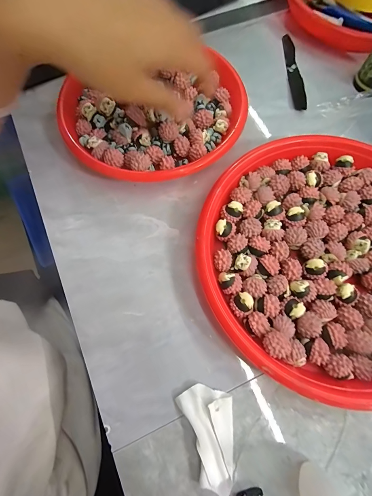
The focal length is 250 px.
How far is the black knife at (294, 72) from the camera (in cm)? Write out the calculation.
Opposite edges: (285, 34), (301, 111)
Physical size across the line of sight ≈ 10.0 cm
Size in pixels = sqrt((301 - 285)^2 + (111 - 34)^2) = 79 px
Depth = focal length * physical size / size in pixels = 250 * 10.0 / 79 = 31.6 cm
